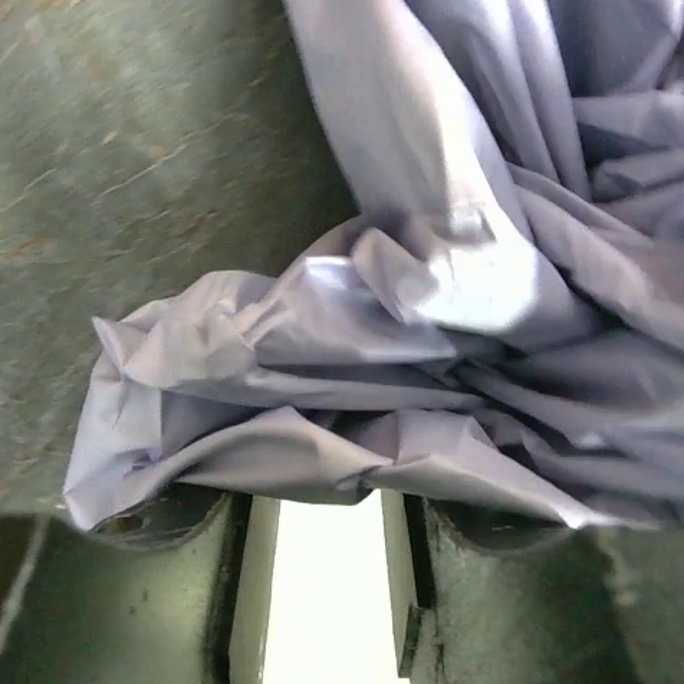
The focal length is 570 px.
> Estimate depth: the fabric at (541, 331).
Roughly 10.5 centimetres.
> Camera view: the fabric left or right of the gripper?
Should be right.
